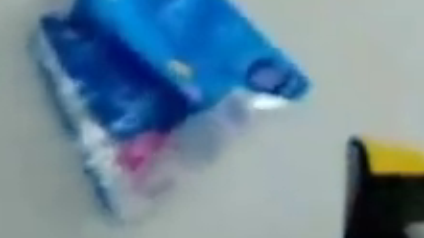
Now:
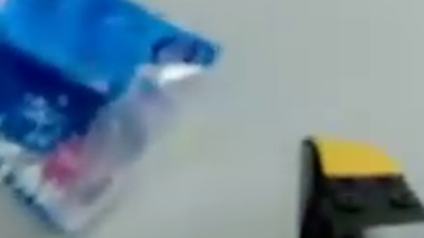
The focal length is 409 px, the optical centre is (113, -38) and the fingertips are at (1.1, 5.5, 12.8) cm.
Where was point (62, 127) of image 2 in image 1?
[145, 122]
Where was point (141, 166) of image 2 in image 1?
[208, 175]
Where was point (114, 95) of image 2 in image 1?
[204, 106]
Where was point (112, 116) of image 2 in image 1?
[195, 124]
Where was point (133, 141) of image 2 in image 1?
[207, 152]
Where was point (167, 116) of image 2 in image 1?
[244, 137]
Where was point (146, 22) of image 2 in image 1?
[250, 39]
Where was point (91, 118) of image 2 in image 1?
[177, 121]
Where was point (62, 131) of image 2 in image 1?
[144, 125]
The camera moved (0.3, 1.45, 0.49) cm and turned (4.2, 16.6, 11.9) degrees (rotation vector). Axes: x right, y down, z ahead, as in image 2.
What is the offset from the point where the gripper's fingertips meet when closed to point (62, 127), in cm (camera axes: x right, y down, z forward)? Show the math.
In image 1: (145, 122)
Lens distortion: too large to triangulate
Estimated depth ≈ 16.7 cm
Right of the camera ≈ -2.2 cm
Down from the camera ≈ 7.2 cm
From the fingertips = (right, down, depth) - fingertips = (-2.2, 7.2, 16.7) - (1.1, 5.5, 12.8) = (-3.3, 1.7, 3.9) cm
If I closed now, would that point be between the fingertips? no
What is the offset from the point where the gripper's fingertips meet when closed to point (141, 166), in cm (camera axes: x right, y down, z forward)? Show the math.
In image 1: (208, 175)
Lens distortion: too large to triangulate
Estimated depth ≈ 15.3 cm
Right of the camera ≈ 1.1 cm
Down from the camera ≈ 8.4 cm
From the fingertips = (right, down, depth) - fingertips = (1.1, 8.4, 15.3) - (1.1, 5.5, 12.8) = (0.0, 2.9, 2.5) cm
If I closed now, would that point be between the fingertips? no
